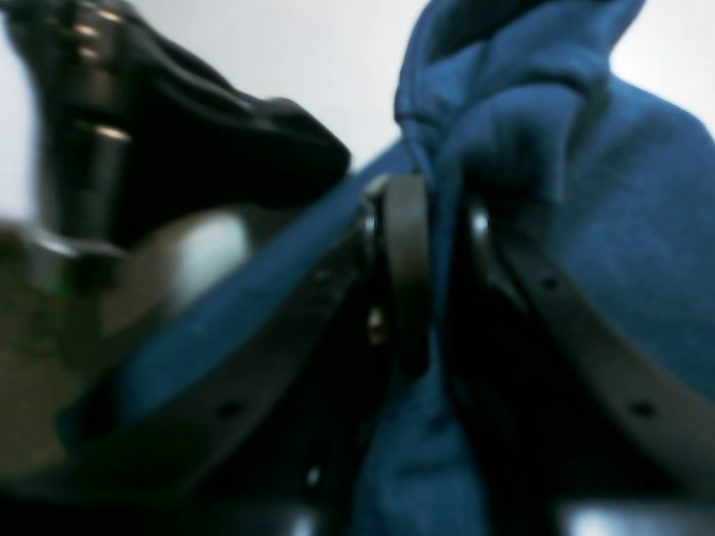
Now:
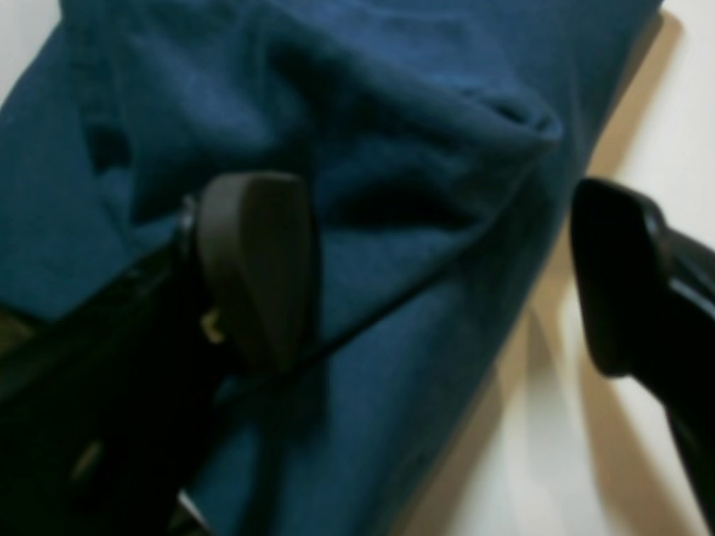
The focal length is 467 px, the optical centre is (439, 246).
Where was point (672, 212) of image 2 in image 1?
out of view
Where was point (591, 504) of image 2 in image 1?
out of view
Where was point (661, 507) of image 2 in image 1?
out of view
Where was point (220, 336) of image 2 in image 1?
on the gripper
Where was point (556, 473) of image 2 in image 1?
out of view
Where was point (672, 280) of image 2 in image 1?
on the gripper
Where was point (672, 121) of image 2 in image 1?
out of view
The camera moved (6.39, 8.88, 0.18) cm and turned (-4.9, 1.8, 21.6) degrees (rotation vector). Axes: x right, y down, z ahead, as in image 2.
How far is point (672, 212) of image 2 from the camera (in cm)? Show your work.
In image 1: out of view, so can't triangulate
Depth ≈ 14.4 cm
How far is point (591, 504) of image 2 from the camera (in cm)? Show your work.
In image 1: out of view, so can't triangulate
Depth ≈ 13.0 cm
